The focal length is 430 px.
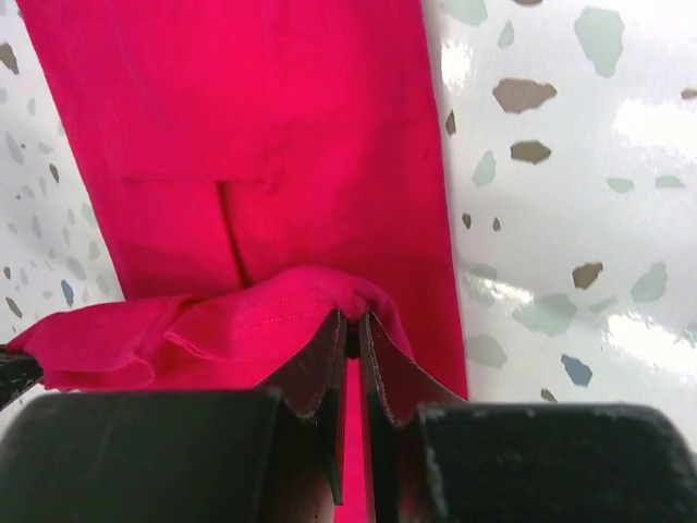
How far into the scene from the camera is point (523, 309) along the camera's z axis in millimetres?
179

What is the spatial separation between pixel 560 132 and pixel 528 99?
0.053 feet

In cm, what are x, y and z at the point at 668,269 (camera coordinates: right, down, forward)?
(11.2, 0.0, 15.2)

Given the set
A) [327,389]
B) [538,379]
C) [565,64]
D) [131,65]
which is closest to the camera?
[327,389]

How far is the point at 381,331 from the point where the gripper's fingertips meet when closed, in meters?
0.032

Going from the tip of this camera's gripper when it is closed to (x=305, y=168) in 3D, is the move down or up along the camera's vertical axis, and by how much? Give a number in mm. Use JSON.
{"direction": "up", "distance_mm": 62}

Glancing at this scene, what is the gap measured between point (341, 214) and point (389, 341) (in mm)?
90

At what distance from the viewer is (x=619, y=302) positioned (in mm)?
162

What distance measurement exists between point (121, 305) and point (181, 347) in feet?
0.178

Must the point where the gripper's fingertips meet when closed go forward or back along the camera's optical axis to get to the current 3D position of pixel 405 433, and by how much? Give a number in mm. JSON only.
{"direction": "back", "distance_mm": 113}

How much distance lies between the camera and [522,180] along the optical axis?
0.533 feet

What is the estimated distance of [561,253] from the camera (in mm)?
165

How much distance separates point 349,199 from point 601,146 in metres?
0.097

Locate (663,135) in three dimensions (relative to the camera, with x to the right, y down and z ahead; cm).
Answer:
(10.1, -4.4, 14.0)

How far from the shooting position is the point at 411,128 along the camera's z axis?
16.8 centimetres

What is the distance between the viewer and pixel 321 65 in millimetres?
168

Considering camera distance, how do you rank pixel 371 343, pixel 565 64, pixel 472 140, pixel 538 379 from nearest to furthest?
pixel 371 343
pixel 565 64
pixel 472 140
pixel 538 379

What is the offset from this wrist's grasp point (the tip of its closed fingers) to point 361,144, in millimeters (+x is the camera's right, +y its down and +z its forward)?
(3, -68, 25)

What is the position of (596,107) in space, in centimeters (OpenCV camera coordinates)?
(8.2, -5.5, 14.5)

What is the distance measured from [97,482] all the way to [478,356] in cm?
18.2

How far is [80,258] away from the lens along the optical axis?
295 millimetres

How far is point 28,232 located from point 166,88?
0.196m

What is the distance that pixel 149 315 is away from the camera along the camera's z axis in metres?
0.210

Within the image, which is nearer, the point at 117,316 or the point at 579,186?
the point at 579,186

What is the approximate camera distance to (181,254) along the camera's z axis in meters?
0.242

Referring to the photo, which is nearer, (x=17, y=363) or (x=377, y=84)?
(x=377, y=84)

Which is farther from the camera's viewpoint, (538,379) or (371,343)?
(538,379)
